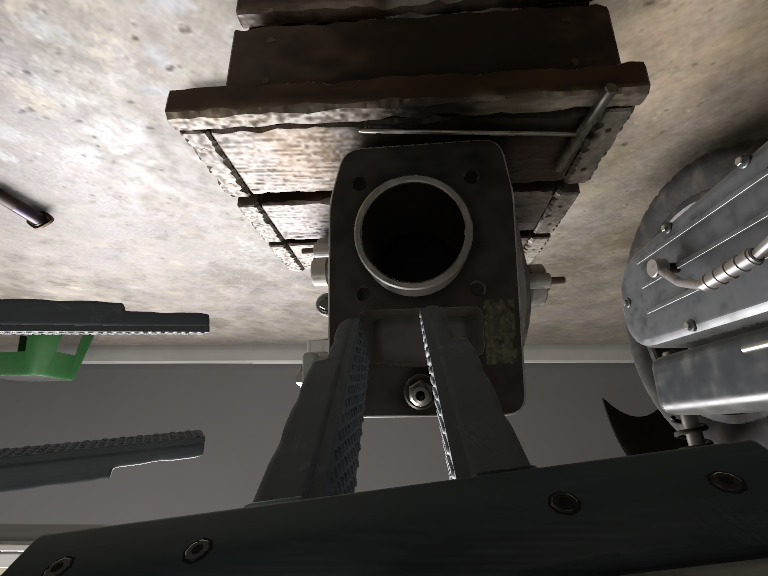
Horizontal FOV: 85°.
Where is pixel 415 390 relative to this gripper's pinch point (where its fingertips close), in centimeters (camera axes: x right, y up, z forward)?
(1.2, -3.2, 2.0)

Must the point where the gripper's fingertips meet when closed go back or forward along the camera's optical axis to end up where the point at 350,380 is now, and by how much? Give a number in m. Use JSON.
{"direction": "back", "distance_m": 0.059}

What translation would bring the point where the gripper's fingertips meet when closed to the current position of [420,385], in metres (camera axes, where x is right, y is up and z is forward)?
(0.015, -0.030, 0.022)

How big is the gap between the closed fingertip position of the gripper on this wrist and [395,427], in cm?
207.8

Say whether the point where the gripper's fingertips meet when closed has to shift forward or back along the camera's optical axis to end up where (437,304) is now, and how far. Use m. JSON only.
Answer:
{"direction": "forward", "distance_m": 0.053}

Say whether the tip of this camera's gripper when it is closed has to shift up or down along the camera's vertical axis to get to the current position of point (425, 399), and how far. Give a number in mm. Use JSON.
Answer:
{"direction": "down", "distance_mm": 36}

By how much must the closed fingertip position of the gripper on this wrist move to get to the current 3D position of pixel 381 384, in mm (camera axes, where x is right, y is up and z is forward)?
(-6, -35, 50)

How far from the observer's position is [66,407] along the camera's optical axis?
2.233 meters

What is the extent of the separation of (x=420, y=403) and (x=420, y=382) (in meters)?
0.015

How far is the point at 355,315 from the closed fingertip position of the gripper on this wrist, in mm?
62

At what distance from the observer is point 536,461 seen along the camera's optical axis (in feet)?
6.888

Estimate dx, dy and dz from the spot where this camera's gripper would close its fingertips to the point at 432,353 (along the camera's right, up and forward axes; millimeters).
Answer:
(12, 0, -56)

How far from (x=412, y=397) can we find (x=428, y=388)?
0.010m

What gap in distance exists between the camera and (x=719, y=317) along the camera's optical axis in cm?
50.0

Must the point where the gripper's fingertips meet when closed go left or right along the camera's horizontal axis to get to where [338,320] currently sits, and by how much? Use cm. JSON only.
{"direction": "left", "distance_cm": 3.3}

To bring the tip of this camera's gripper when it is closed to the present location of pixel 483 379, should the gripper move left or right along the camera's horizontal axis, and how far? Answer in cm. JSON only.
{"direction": "right", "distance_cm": 2.5}

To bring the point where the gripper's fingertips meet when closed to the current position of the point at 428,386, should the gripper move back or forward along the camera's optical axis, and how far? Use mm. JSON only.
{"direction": "forward", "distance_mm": 30}

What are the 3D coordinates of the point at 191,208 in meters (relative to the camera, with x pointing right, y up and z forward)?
(-0.411, 0.170, 0.902)

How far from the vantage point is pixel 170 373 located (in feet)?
7.478
